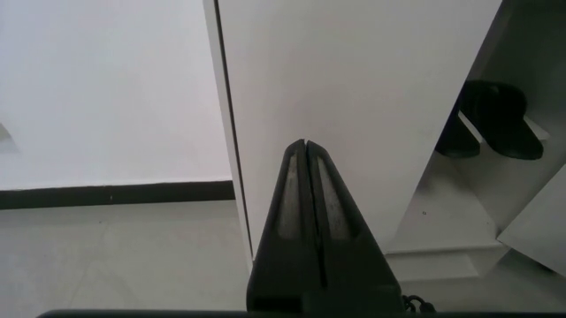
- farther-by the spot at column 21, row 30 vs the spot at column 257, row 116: 219 mm.
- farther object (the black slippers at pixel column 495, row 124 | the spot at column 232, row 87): The black slippers at pixel column 495, row 124.
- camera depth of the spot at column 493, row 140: 480 mm.
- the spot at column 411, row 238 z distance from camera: 625 mm.
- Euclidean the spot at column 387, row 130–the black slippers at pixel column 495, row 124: 277 mm.
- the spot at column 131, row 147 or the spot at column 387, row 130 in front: The spot at column 387, row 130.
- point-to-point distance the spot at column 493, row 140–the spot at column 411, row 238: 259 mm.
